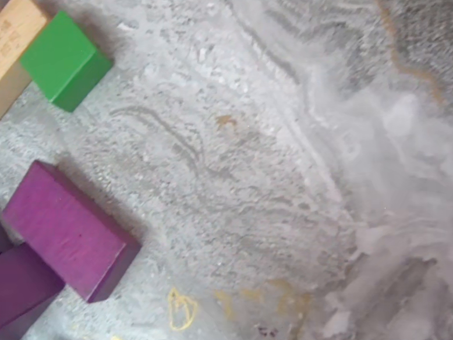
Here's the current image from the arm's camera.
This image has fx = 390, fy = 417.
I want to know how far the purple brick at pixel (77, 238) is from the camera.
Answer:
Depth: 0.164 m.
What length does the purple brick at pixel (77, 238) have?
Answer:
Somewhere around 0.061 m.
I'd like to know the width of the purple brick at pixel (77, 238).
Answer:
I'd put it at 0.031 m.
